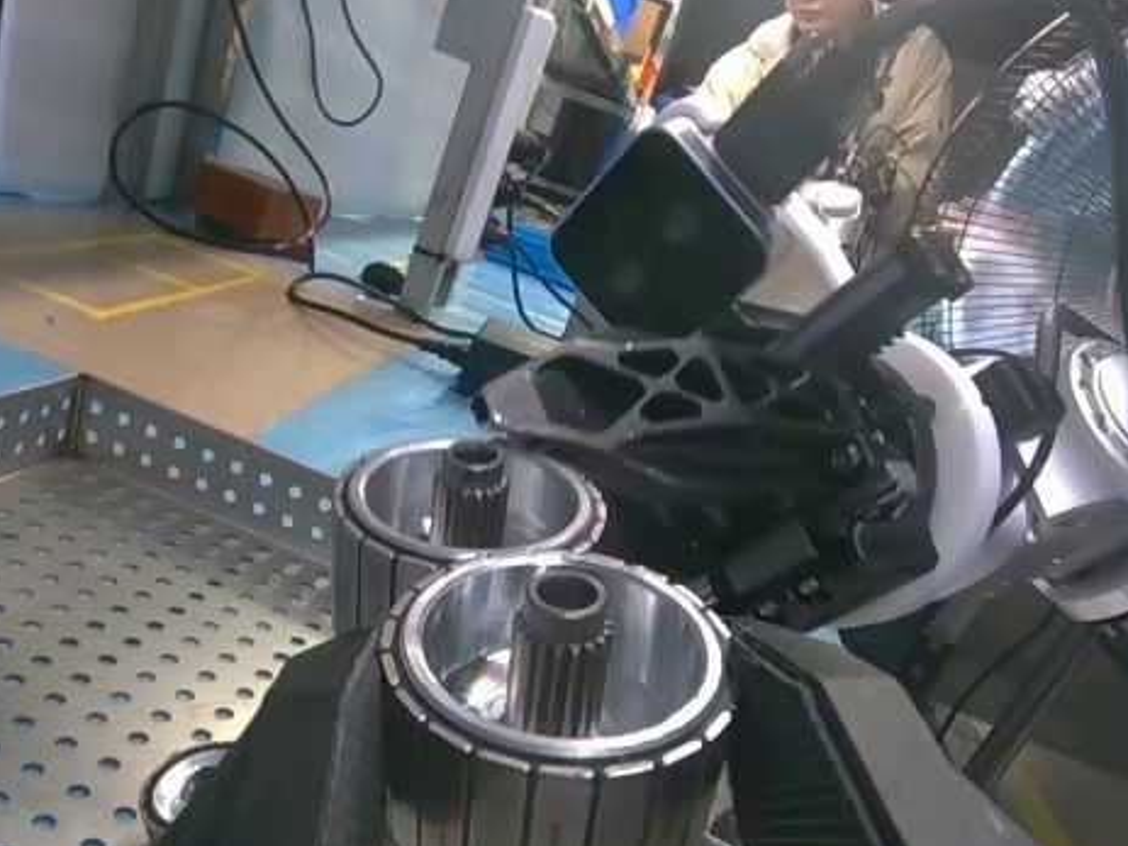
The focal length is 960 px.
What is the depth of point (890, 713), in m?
0.077
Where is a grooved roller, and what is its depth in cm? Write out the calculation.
Location: (559, 808)
Opposite edges: (388, 736), (717, 736)
Size in pixels = 717 - 388 = 329 px
Real size ~ 3.1 cm
Distance from the camera = focal length * real size / size in pixels = 960 * 3.1 / 329 = 9.0 cm
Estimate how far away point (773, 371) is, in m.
0.176
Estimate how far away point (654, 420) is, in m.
0.168
